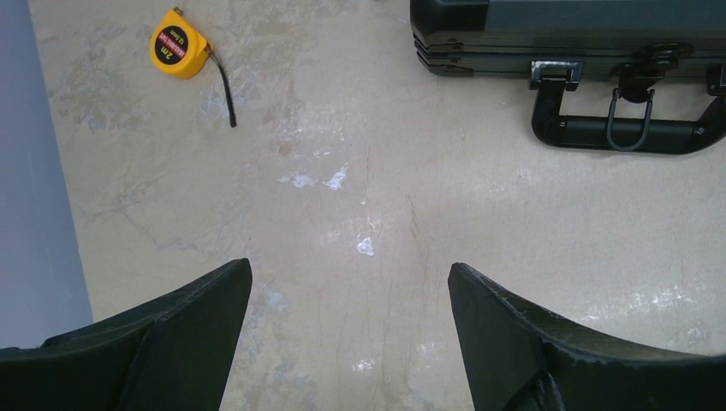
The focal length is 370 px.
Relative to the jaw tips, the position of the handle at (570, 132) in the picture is higher.
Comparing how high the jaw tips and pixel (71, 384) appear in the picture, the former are higher.
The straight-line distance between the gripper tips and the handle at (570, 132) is 9.5 inches.
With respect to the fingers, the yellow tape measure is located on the left.
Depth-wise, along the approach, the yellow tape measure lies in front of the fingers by 11.3 inches.
